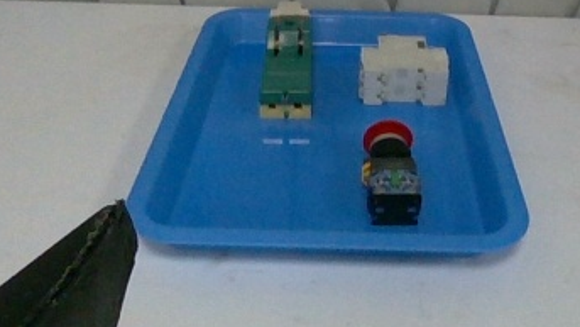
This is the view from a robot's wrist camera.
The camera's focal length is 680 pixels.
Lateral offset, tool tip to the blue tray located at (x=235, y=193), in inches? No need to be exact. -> 3 inches left
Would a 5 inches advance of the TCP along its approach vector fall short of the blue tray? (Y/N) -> Y
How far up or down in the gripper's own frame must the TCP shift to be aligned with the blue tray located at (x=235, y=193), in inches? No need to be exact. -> 10 inches down
